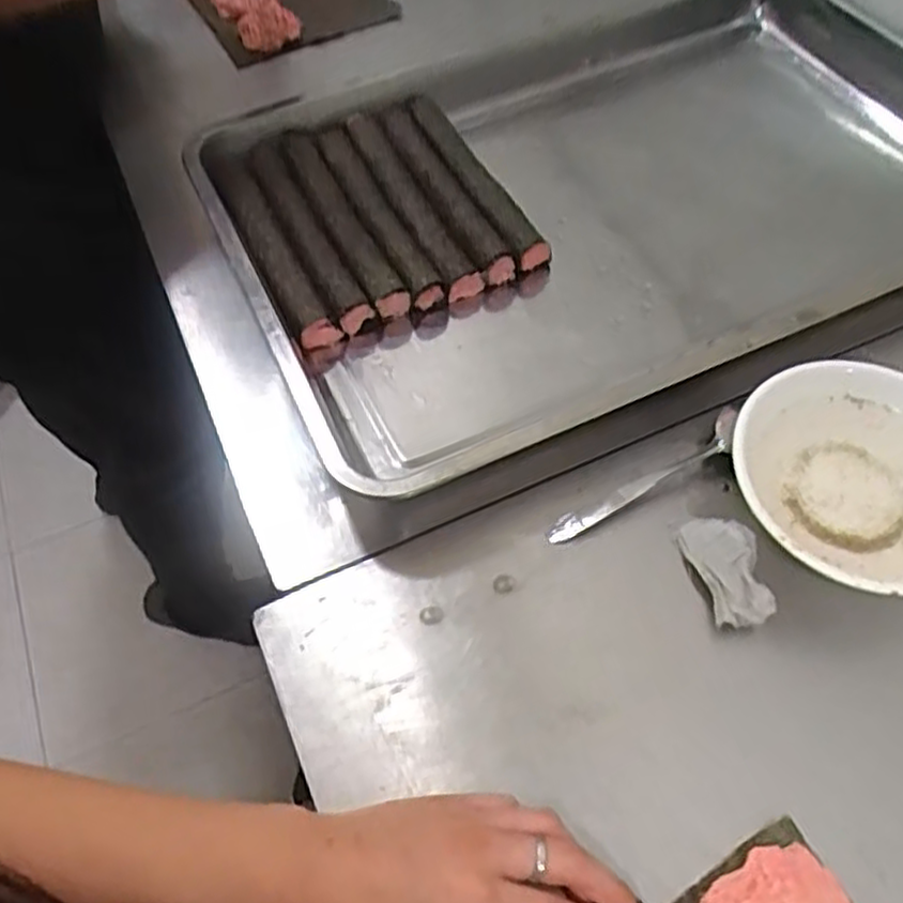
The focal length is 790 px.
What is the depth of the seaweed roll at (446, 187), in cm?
61.4
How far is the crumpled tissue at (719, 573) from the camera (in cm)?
44.3
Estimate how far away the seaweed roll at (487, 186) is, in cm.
62.2
